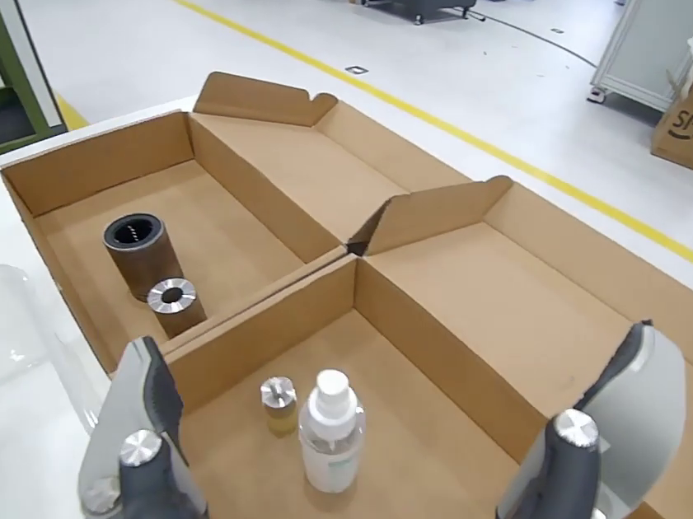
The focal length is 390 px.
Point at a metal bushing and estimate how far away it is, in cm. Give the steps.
Location: (138, 241)
Opposite edges: (117, 267), (169, 238)
Size in pixels = √((169 − 117)² + (267 − 238)²) = 60 px
Actual size ≈ 4.9 cm
Depth = focal length × actual size / size in pixels = 390 × 4.9 / 60 = 31.9 cm
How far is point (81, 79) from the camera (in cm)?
180.8
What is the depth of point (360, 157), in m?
0.567
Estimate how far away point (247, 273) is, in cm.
40.8
